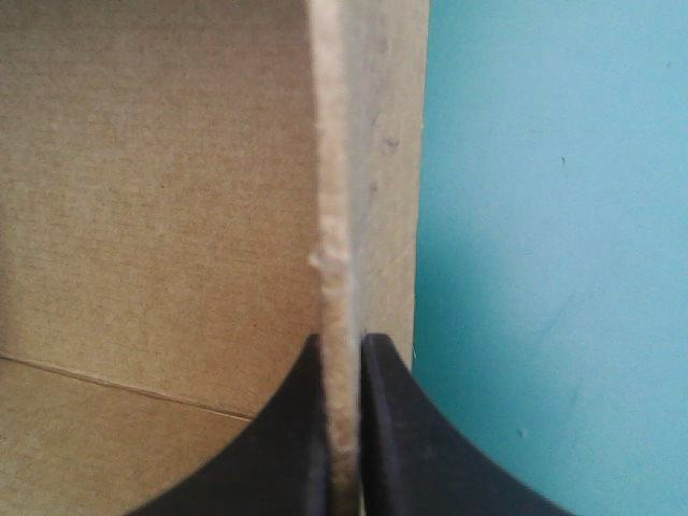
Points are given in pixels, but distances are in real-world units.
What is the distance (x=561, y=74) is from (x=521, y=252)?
0.406 ft

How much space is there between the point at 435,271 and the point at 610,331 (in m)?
0.107

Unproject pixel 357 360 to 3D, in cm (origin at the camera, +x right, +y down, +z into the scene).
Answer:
(0.3, 2.5, 10.3)

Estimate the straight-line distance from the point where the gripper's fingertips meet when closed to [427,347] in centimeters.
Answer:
23.0

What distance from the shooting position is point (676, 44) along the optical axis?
341mm

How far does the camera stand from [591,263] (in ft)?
1.068

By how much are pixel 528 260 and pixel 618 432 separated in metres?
0.108

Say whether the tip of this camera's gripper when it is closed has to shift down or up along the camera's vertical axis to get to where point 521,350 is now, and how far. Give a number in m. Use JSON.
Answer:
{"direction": "down", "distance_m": 0.040}

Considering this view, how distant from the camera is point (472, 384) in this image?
329mm

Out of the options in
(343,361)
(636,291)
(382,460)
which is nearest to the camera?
(382,460)

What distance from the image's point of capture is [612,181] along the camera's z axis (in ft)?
1.093

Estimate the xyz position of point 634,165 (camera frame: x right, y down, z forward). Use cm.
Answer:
(18.1, -4.2, 33.2)

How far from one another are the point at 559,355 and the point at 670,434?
68mm

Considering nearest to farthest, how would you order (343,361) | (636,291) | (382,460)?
(382,460) < (343,361) < (636,291)

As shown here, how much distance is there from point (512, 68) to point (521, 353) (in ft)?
0.631

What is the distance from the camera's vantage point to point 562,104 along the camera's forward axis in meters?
0.353

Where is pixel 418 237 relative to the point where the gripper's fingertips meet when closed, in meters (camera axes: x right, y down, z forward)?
(0.050, -0.029, 0.239)

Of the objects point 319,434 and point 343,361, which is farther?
point 343,361

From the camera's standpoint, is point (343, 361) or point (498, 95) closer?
point (343, 361)

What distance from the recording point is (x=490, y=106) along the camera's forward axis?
0.368 m

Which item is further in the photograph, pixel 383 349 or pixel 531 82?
pixel 531 82

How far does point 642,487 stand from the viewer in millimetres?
291

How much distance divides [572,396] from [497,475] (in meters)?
0.275

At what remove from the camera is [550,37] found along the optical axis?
36.6 cm

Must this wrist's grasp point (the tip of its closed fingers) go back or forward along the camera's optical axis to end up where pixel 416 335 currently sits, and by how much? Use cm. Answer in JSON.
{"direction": "forward", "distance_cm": 22.4}

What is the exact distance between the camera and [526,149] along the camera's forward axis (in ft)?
1.158

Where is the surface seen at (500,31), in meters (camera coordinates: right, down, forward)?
(0.112, -0.143, 0.379)
